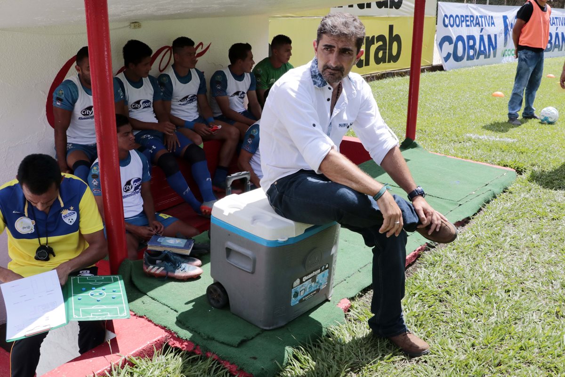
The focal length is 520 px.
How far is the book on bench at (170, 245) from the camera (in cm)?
346.9
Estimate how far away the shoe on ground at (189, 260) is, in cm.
351.8
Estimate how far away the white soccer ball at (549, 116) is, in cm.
790.6
